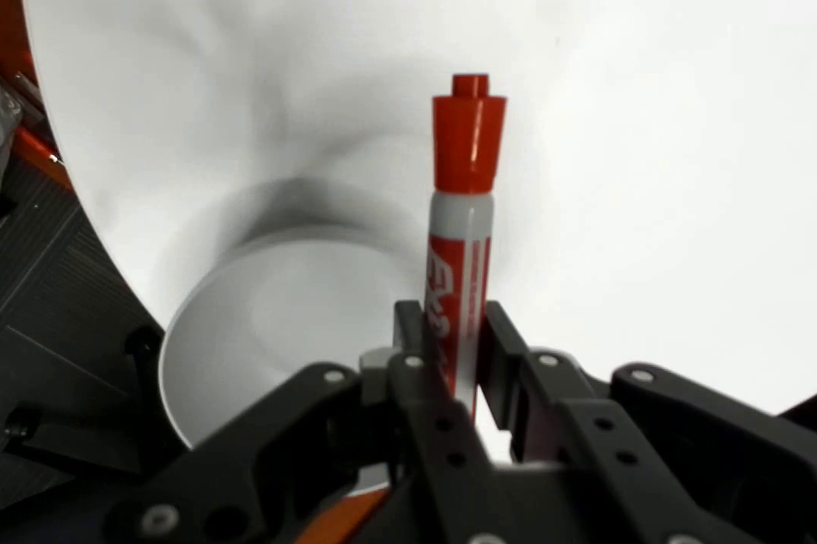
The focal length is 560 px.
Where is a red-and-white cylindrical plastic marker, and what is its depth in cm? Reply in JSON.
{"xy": [460, 237], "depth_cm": 14.2}
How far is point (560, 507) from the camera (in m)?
0.087
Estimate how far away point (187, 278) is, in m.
0.342
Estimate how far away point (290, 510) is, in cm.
10.7
